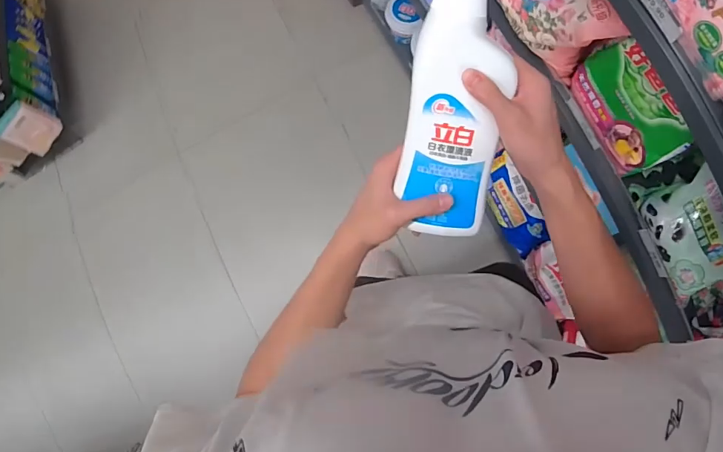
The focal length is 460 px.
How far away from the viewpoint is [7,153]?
138.0 centimetres

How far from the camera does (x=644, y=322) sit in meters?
0.404

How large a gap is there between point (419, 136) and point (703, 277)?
22.77 inches

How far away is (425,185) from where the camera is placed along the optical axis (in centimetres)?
42.3

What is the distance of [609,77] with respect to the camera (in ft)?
2.012

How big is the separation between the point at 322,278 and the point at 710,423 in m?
0.380

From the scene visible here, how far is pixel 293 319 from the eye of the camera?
488 mm

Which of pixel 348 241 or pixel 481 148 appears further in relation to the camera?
pixel 348 241

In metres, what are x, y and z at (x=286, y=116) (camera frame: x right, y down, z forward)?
(-0.296, -0.426, 1.742)

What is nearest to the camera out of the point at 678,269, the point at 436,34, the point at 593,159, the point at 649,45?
the point at 436,34

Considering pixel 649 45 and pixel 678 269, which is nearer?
pixel 649 45

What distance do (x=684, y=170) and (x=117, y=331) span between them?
6.370 ft

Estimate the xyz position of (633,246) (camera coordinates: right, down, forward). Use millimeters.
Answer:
(509, 52, 748)

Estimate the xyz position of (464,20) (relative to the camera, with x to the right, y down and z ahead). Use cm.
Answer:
(8.4, -16.4, 33.5)

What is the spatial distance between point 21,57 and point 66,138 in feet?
1.645

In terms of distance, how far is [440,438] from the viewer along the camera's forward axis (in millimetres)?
243

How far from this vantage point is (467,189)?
1.381ft

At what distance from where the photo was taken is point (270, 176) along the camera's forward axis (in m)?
1.711

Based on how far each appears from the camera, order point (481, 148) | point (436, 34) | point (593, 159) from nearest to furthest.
point (436, 34) → point (481, 148) → point (593, 159)

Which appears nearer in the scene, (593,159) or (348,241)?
(348,241)

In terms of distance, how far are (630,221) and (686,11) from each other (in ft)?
1.472

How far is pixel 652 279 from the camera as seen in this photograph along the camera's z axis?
73.6 centimetres

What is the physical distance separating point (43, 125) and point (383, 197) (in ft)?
5.388
